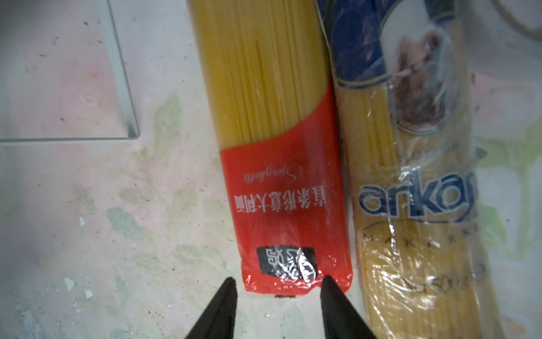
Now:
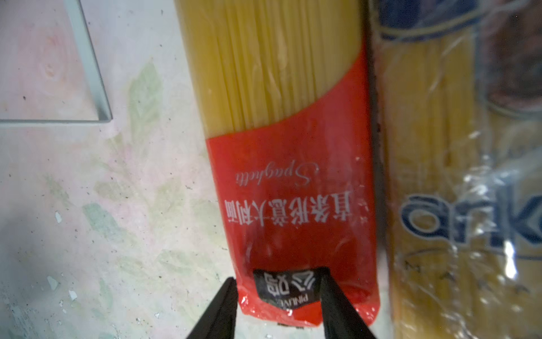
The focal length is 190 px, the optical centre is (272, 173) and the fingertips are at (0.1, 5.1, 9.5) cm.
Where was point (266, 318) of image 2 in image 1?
[266, 291]
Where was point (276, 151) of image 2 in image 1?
[273, 158]
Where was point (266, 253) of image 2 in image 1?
[267, 233]
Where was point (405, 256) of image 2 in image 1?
[363, 230]
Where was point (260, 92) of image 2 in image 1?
[263, 117]
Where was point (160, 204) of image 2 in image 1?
[176, 205]
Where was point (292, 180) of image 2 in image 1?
[284, 178]
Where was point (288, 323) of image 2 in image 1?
[284, 293]
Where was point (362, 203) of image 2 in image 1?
[333, 193]
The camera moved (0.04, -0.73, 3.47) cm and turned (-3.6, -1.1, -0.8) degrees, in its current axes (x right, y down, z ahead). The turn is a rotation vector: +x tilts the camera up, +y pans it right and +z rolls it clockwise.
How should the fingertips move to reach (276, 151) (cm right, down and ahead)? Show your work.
Same point in image 1: (273, 158)
Lens distortion: small
With the camera's turn undone = (273, 158) rotated by (3.6, 1.1, 0.8) degrees = (277, 146)
Disparity in y = 146 - 151 = -5 px, too small to triangulate
Estimated depth ≈ 7.8 cm
Right of the camera = (x - centre x) * depth / focal length = (276 - 272) * 7.8 / 190 = 0.2 cm
Down from the camera = (y - centre y) * depth / focal length = (151 - 173) * 7.8 / 190 = -0.9 cm
From the fingertips = (right, down, depth) - fingertips = (0.2, -0.9, 7.8) - (0.1, 5.1, 9.5) = (0.1, -6.0, -1.7) cm
Between the fingers? no
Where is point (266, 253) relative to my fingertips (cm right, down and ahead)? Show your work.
Same point in image 1: (267, 233)
Lens distortion: small
With the camera's turn undone = (267, 233) rotated by (3.6, 1.1, 0.8) degrees = (270, 220)
Disparity in y = 220 - 253 = -33 px
Pixels from centre = 220 - 173 = 47 px
Depth = (focal length * move down - pixels from centre * move ahead) / disparity = (190 * (-0.73) - 47 * 3.47) / (-33) = (-138.7 - 163.09) / (-33) = -301.79 / (-33) = 9.1 cm
Right of the camera ≈ -0.3 cm
Down from the camera ≈ 3.5 cm
From the fingertips = (right, down, depth) - fingertips = (-0.3, 3.5, 9.1) - (0.1, 5.1, 9.5) = (-0.4, -1.6, -0.4) cm
Between the fingers? maybe
